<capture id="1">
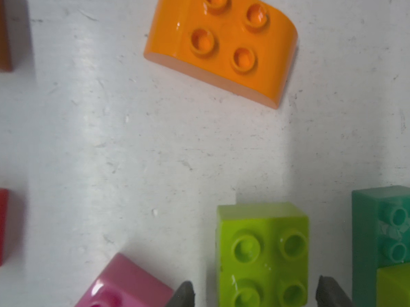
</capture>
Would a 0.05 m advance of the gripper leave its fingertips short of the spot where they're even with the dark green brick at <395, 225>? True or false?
false
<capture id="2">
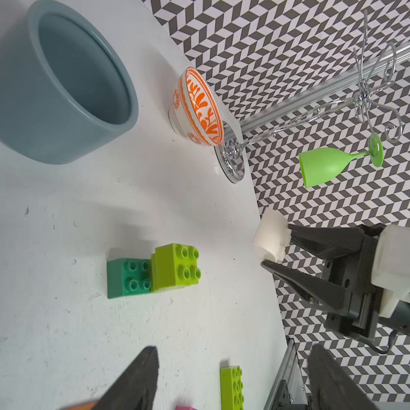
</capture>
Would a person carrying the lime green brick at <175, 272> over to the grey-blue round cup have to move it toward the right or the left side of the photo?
left
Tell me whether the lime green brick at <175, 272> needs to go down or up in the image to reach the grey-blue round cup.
up
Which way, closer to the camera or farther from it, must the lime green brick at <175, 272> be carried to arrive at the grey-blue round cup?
closer
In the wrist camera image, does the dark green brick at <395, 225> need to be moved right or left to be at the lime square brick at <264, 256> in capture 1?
left
